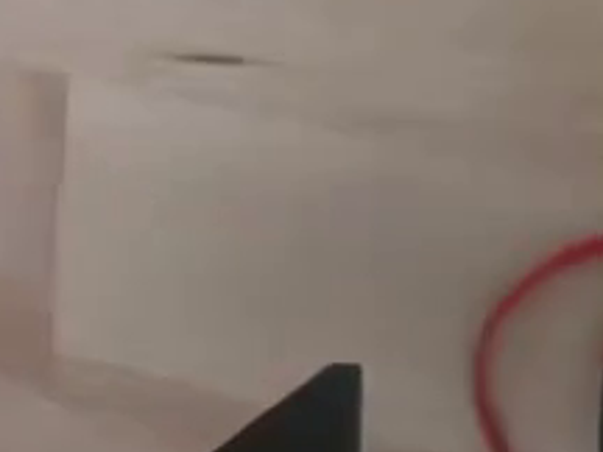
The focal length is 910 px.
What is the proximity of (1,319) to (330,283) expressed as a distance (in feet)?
0.167

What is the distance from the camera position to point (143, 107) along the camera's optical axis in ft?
0.406

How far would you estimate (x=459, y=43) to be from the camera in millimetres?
109

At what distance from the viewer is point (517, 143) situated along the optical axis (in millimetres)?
110

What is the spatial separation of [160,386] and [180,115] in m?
0.040

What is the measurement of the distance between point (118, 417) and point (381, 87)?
6.3 centimetres

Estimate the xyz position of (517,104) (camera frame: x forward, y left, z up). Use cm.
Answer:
(10.9, -2.7, 1.5)

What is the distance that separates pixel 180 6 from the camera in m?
0.119

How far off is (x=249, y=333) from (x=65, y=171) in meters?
0.034

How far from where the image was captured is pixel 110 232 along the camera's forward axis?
13.0 centimetres

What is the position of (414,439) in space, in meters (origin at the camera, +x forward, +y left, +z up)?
(0.124, -0.016, -0.030)

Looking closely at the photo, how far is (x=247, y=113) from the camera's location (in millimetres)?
120

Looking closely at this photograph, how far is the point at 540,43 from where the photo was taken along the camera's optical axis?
10.7 cm

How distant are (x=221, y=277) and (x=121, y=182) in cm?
1.9

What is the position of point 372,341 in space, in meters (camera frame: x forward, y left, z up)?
(0.122, -0.010, -0.016)

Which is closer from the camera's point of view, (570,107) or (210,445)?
(570,107)

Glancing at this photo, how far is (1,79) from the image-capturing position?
0.129 m

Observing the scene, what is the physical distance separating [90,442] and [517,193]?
0.244 ft

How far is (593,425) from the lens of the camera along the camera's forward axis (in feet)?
0.380

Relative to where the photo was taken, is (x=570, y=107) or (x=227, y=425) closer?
(x=570, y=107)
